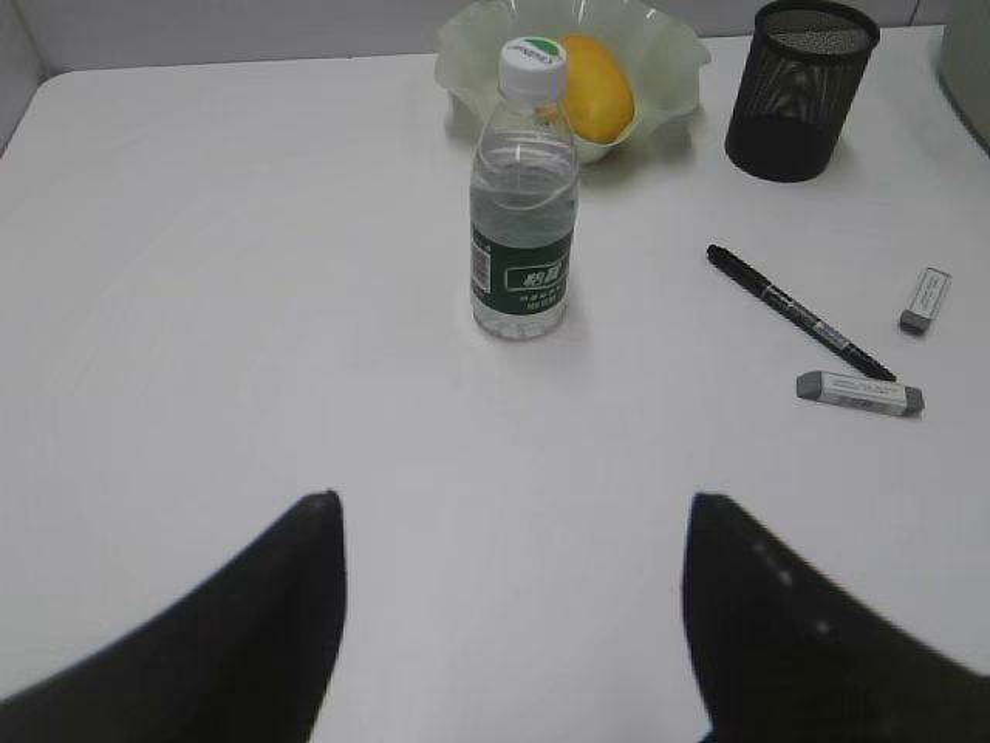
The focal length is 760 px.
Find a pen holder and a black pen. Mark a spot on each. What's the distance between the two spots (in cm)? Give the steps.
Pen holder: pixel (795, 27), depth ≈ 54.5 cm
Black pen: pixel (737, 270), depth ≈ 49.5 cm
Gap in the image plane ≈ 18.6 cm
Depth gap = 54.5 - 49.5 = 5.0 cm
Straight-line distance = √(gap in the image plane² + depth gap²) = √(18.6² + 5.0²) = 19.3 cm
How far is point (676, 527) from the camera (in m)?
0.38
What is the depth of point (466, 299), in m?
0.48
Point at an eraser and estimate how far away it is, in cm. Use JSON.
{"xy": [860, 393], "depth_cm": 42.8}
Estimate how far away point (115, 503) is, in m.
0.39
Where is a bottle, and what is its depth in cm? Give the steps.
Pixel: (523, 177)
Edges: (471, 188), (577, 188)
Span in the image = 577 - 471 = 106 px
True span ≈ 5.5 cm
Distance from the camera = focal length · true span / span in the image = 760 · 5.5 / 106 = 39.4 cm
